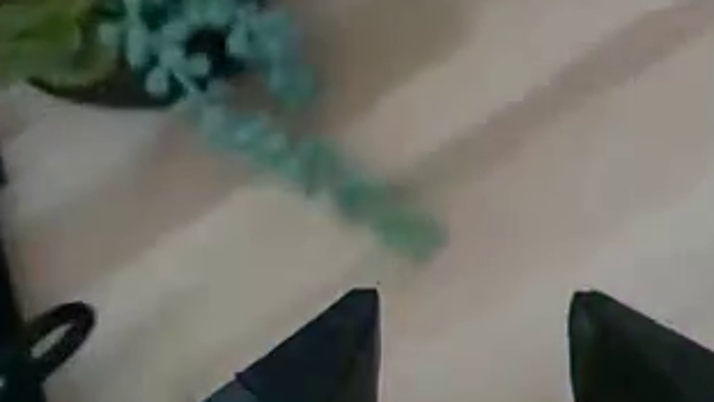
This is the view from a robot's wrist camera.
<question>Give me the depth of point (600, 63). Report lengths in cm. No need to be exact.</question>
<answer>26</answer>
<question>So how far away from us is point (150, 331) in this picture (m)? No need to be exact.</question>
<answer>0.29</answer>
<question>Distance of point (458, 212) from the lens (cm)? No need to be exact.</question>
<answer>26</answer>
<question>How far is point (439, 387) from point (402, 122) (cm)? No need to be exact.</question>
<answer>10</answer>
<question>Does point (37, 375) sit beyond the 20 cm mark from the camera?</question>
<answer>Yes.</answer>
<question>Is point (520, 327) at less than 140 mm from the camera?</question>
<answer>No.</answer>
